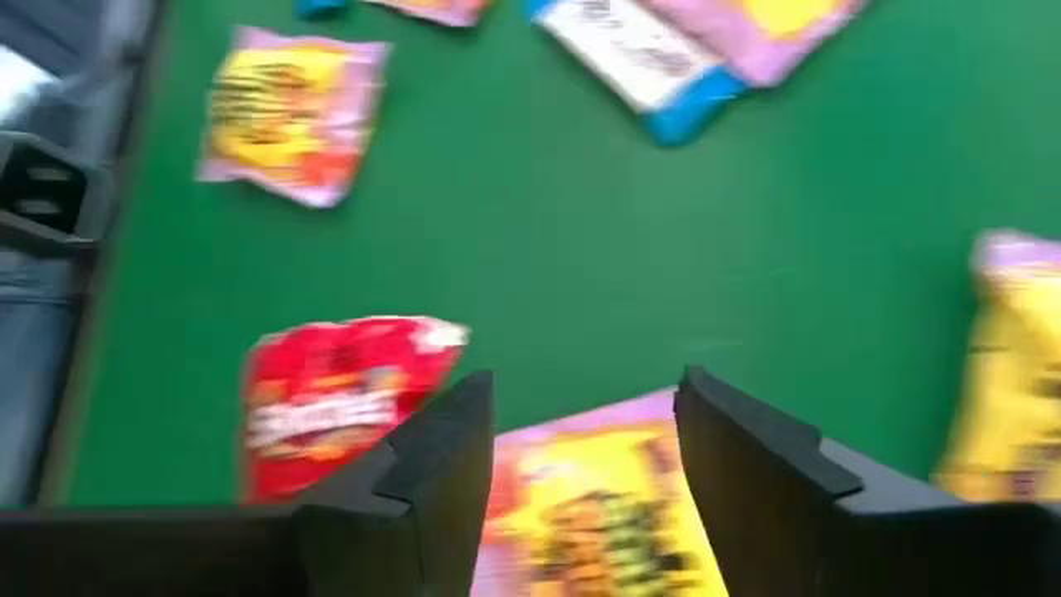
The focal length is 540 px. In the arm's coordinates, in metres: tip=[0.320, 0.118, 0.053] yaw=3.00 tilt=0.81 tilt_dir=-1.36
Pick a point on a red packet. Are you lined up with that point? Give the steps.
Red packet: pixel (340, 375)
Where the gripper would land, going straight down: (638, 430)
Error right in the image ≈ -0.097 m
Error up in the image ≈ 0.022 m
Image right, in the arm's axes = (cos(yaw), sin(yaw)) = (cos(3.00), sin(3.00)) = (-0.990, 0.141)
Image up, in the arm's axes = (-sin(yaw), cos(yaw)) = (-0.141, -0.990)
Move = error right × image right + error up × image up = -0.097 × (-0.990, 0.141) + 0.022 × (-0.141, -0.990) = (0.093, -0.035) m
New position = tip + move = (0.320, 0.118) + (0.093, -0.035) = (0.413, 0.083) m
Distance to move = √(0.093² + (-0.035)²) = 0.099 m
Lined up (within 0.02 m)? 0.099 ≥ 0.02, so no
